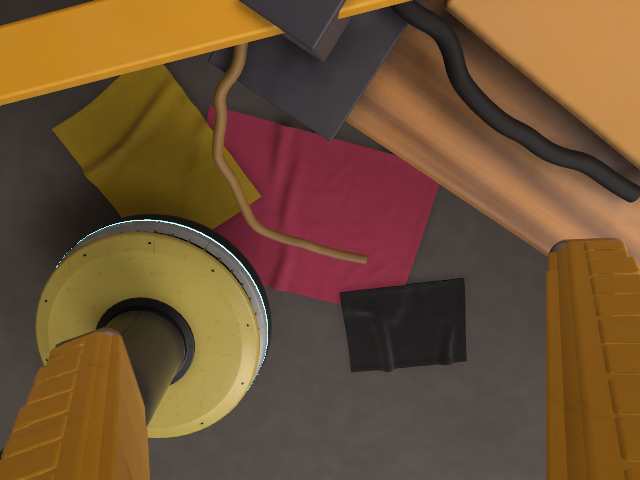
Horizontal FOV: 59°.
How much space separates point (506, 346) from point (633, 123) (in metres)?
1.019

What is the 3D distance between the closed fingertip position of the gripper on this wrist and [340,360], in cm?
128.0

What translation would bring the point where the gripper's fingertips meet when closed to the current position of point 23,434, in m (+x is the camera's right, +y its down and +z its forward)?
(-0.064, 0.013, -0.054)

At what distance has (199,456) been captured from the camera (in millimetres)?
1504

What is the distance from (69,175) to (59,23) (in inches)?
45.32

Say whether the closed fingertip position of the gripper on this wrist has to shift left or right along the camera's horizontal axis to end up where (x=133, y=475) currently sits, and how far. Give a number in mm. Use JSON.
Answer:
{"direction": "left", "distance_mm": 43}

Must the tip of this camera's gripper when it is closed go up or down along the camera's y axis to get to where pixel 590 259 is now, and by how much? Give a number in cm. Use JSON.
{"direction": "up", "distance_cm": 2.1}

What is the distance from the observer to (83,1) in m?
1.197

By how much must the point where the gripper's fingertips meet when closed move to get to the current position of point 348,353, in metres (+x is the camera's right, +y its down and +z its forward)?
(0.066, 0.256, 1.243)

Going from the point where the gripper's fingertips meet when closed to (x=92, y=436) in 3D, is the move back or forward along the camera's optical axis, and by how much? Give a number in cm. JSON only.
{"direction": "back", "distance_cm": 5.7}

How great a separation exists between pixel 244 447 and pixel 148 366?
65.6 cm

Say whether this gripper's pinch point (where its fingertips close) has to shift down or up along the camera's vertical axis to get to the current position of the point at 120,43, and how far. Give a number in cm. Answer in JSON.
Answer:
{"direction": "up", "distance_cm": 11.3}

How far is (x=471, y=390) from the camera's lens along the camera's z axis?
56.30 inches

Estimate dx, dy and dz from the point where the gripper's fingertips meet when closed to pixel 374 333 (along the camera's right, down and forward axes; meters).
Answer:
(0.128, 0.202, 1.218)

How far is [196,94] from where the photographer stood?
124.5cm

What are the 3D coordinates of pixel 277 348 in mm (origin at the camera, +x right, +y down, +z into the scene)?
(-106, 270, 1411)

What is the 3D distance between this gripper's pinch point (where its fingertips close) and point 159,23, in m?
0.163

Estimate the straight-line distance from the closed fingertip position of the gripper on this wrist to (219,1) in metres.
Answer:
0.158

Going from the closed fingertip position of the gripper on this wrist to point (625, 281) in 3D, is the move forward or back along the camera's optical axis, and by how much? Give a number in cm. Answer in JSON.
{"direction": "back", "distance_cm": 4.5}

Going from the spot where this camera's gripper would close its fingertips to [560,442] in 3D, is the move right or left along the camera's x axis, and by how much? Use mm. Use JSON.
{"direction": "right", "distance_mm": 30}
